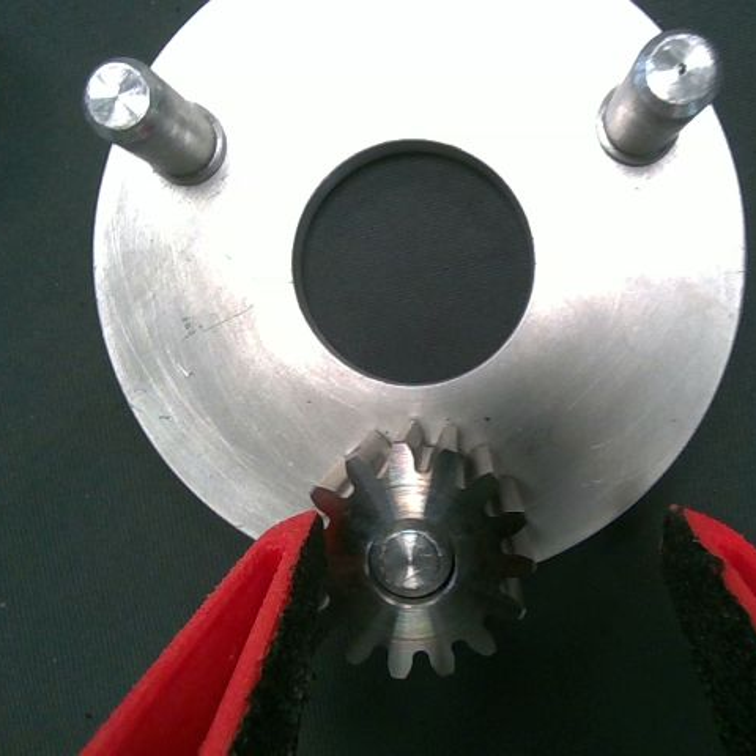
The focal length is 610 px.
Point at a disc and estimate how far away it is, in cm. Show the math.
Pixel: (591, 397)
Opposite edges: (96, 279), (742, 279)
Size in pixels = 742 − 96 = 646 px
Actual size ≈ 13.5 cm
Depth = focal length × actual size ÷ size in pixels = 610 × 13.5 ÷ 646 = 12.7 cm
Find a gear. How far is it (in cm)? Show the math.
Pixel: (424, 566)
Opposite edges: (408, 433), (444, 674)
Size in pixels = √((444 − 408)² + (674 − 433)²) = 244 px
Actual size ≈ 4.0 cm
Depth = focal length × actual size ÷ size in pixels = 610 × 4.0 ÷ 244 = 10.0 cm
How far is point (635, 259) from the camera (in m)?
0.124
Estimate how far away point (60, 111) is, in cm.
13.1
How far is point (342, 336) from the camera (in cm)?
13.4
